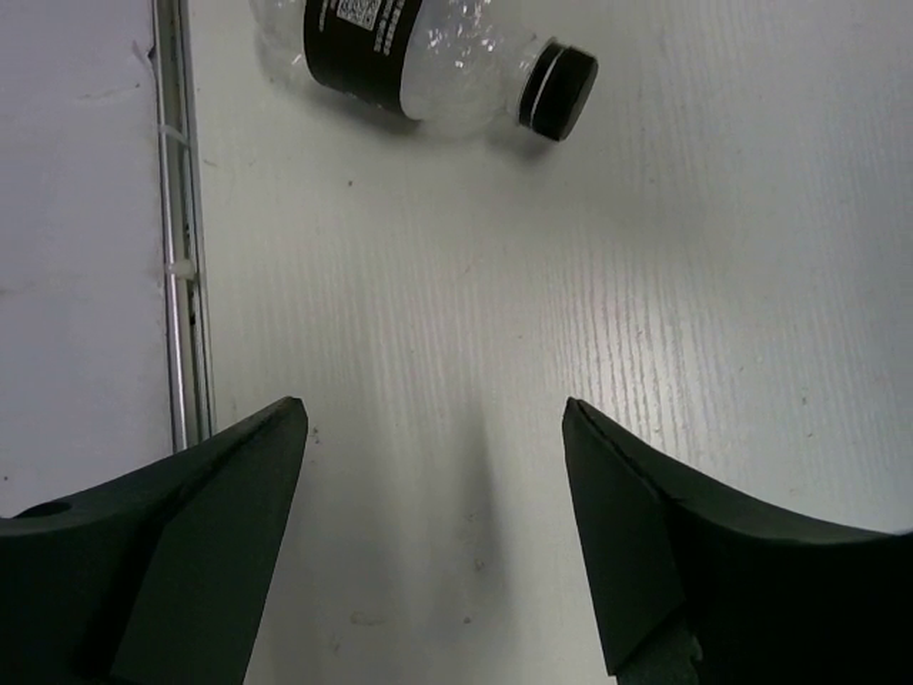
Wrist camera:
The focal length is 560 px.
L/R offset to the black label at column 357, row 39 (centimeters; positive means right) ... -3.0
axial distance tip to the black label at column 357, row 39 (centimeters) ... 12.7
